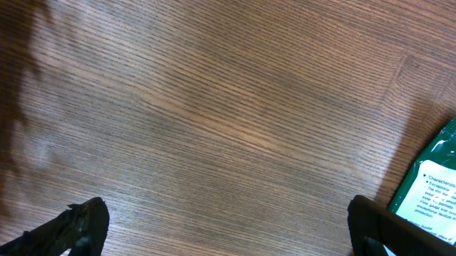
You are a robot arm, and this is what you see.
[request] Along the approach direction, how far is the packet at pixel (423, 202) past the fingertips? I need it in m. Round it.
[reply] Approximately 0.06 meters.
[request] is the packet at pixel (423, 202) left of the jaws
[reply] No.
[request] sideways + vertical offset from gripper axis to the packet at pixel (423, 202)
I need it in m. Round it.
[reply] 0.15 meters to the right, 0.06 meters down.
